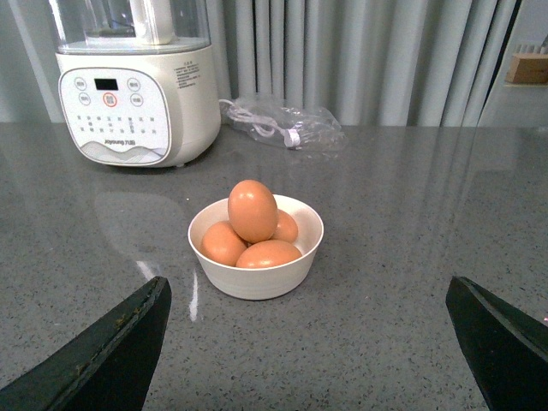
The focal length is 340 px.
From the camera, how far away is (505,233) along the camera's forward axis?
1.222ft

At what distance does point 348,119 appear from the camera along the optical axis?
72.8 cm

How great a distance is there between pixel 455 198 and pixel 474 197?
2.7 cm

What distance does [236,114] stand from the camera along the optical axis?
689mm

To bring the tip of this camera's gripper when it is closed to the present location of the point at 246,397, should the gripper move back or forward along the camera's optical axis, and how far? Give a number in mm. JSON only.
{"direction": "forward", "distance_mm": 118}

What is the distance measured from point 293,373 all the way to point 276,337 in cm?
3.2

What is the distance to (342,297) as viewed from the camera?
29.3 cm

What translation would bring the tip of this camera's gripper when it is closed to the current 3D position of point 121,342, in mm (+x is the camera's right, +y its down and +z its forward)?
(-42, 7, -24)

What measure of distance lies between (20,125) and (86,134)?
0.42 m

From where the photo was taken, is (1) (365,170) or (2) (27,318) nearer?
(2) (27,318)

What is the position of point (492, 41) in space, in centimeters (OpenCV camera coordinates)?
(39.7, -30.6, 61.4)

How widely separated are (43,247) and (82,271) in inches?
2.92

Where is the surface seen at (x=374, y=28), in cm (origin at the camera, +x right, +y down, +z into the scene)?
(19.0, -34.5, 64.3)

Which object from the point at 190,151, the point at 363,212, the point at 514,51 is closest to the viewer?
the point at 363,212

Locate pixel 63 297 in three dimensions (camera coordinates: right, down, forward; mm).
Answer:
(-184, 77, 295)

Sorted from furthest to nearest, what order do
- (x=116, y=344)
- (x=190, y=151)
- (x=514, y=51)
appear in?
(x=514, y=51), (x=190, y=151), (x=116, y=344)

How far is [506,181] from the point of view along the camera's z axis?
0.48m

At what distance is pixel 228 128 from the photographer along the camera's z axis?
704 mm

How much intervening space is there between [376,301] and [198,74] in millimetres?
382

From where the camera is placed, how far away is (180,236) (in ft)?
1.22

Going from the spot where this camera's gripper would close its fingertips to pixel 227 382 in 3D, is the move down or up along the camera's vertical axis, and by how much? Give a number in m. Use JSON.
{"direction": "down", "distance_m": 0.093}

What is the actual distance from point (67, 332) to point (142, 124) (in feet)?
0.94

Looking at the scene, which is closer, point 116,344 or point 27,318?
point 116,344

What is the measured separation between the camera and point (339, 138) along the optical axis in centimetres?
59.3

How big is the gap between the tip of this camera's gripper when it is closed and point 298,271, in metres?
0.18

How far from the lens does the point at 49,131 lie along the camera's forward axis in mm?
714

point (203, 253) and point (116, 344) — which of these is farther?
point (203, 253)
